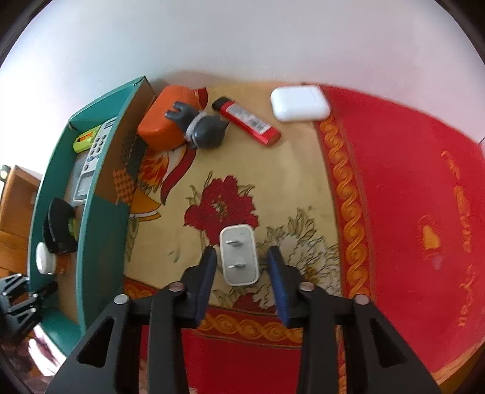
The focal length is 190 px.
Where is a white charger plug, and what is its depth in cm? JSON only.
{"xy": [239, 255], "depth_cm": 12.1}
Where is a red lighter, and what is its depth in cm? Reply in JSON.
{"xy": [249, 124], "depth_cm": 15.9}
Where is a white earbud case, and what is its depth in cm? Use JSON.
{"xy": [299, 103], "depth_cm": 15.0}
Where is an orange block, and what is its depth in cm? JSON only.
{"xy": [165, 126], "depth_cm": 14.4}
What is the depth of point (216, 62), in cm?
16.8
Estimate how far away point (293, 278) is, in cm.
8.8
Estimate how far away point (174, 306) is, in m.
0.07
